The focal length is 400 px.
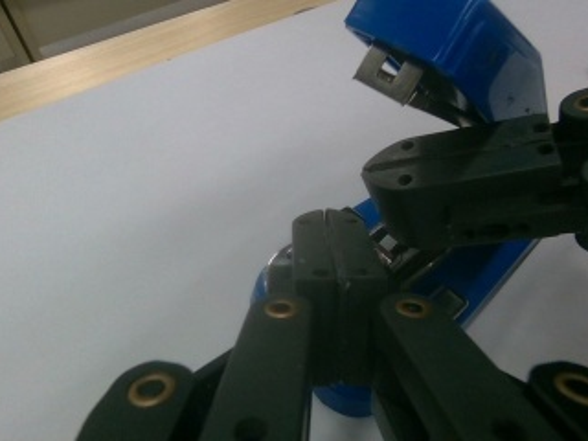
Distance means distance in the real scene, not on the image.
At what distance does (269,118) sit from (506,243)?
0.126m

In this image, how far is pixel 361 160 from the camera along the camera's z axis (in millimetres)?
188

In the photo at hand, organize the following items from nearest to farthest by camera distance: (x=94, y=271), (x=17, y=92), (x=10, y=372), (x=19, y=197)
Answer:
(x=10, y=372)
(x=94, y=271)
(x=19, y=197)
(x=17, y=92)

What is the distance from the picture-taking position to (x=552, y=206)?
0.264 ft

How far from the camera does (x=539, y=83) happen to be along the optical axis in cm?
10.3

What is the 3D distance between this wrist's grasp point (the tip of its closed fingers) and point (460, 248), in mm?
53

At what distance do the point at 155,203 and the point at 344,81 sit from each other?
13.2cm

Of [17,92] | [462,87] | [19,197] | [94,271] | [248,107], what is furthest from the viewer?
[17,92]

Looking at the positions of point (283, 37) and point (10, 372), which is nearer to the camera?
point (10, 372)

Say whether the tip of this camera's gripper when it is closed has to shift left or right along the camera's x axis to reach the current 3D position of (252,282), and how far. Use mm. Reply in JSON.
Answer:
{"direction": "left", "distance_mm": 22}

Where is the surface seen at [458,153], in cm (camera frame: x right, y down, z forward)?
(3.6, -1.5, 8.8)

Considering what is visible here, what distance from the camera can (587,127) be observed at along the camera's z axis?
0.270 ft

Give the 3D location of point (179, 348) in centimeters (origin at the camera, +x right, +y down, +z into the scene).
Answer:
(-3.7, 4.1, 12.7)

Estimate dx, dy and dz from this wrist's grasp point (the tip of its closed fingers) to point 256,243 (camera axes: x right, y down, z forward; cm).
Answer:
(-2.2, 0.1, 4.2)

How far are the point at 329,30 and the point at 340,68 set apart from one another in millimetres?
51

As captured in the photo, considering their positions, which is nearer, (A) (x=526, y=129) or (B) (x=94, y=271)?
(A) (x=526, y=129)

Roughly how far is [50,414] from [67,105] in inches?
6.45

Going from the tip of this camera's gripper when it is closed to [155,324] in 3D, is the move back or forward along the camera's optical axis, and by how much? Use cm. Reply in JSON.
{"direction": "forward", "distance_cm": 1.8}

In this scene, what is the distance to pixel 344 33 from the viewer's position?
273mm

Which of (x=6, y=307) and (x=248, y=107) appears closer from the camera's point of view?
(x=6, y=307)

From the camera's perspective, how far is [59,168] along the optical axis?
181 millimetres

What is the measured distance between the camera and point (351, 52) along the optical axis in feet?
0.841

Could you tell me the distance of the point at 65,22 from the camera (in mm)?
1151

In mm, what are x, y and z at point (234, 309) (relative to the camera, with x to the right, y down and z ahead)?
(-21, 31, 136)

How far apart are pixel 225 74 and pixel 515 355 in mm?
203

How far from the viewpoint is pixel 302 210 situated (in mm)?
167

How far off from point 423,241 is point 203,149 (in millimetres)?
128
